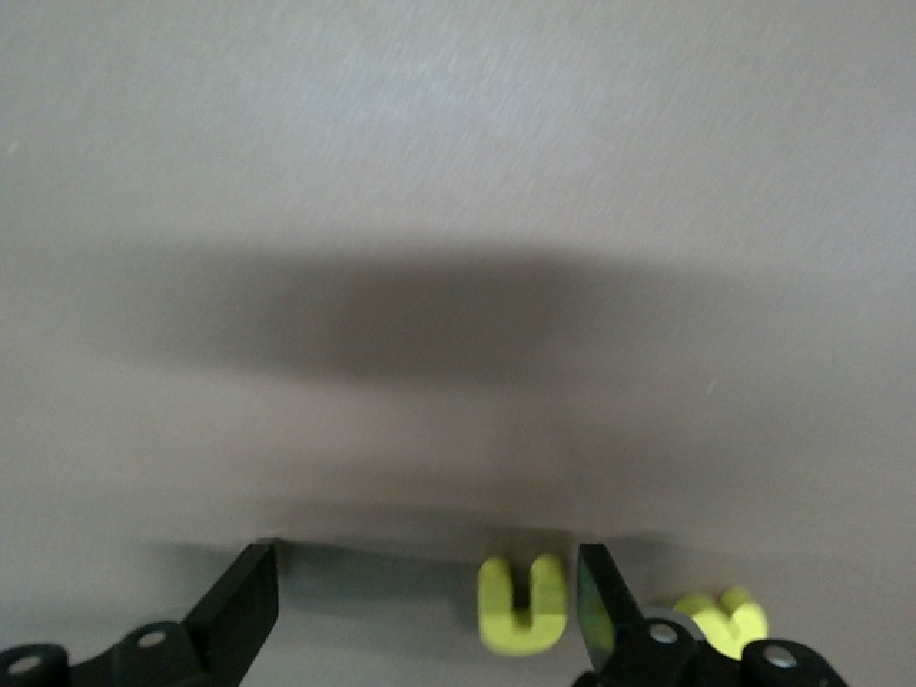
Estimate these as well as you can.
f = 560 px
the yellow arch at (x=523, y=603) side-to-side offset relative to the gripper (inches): right by 1.1
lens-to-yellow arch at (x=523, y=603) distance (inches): 6.0
